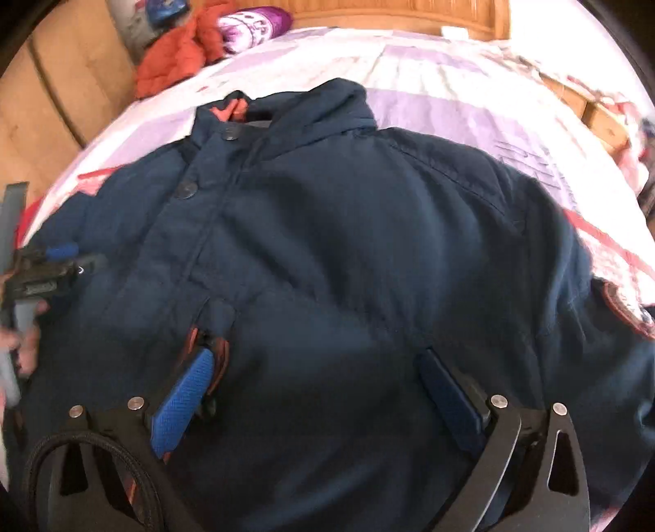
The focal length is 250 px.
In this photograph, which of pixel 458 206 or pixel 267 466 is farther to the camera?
pixel 458 206

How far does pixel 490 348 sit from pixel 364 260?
0.081 meters

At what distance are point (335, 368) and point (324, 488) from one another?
0.056 m

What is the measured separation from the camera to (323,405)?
0.103 m

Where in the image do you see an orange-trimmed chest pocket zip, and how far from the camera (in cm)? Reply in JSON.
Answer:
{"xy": [223, 348], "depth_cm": 11.5}

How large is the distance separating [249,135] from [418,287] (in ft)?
0.645

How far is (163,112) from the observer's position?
1.656 feet

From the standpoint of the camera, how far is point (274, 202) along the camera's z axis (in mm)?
154

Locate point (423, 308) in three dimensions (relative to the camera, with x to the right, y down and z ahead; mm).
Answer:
(49, 16, 117)

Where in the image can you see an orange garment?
(176, 53)

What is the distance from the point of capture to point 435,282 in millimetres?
120

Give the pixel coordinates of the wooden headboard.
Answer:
(409, 12)

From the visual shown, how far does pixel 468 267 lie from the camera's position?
0.121m

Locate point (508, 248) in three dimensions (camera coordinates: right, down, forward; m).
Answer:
(0.108, -0.017, 0.118)

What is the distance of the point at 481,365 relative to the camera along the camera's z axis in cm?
10.0

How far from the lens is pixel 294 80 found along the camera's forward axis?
42.5 centimetres

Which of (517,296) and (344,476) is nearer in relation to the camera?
(344,476)

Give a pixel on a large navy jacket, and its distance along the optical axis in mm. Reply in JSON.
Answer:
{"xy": [360, 254], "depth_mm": 129}

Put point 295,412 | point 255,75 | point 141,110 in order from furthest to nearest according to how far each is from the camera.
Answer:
point 141,110 → point 255,75 → point 295,412

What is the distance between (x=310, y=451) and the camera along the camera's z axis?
91mm

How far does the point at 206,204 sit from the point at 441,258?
0.159 m
